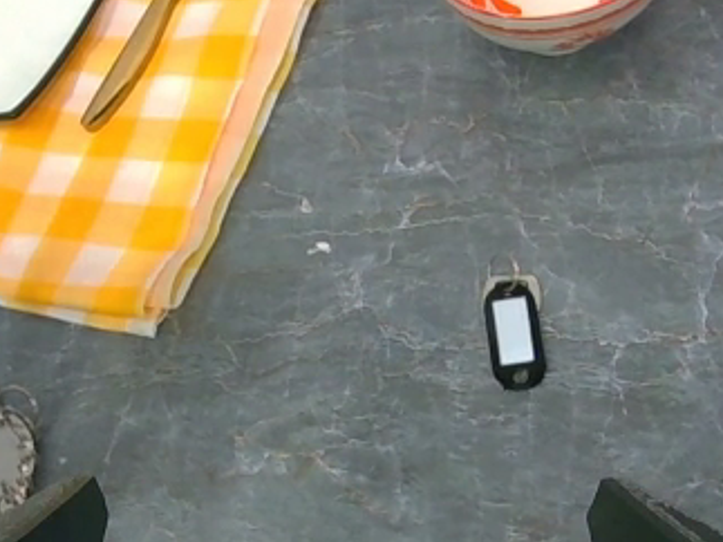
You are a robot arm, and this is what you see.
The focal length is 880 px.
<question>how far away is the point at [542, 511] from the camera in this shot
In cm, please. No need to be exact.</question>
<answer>33 centimeters from the camera.</answer>
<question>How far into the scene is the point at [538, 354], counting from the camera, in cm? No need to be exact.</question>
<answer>Approximately 36 centimeters.</answer>
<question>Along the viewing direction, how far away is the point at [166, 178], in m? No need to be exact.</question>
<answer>That's 0.45 meters.</answer>
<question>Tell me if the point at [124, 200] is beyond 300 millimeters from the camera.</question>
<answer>yes</answer>
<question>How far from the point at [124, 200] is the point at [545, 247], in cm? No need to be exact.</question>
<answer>~21 centimeters</answer>
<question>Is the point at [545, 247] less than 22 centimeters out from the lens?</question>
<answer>no</answer>
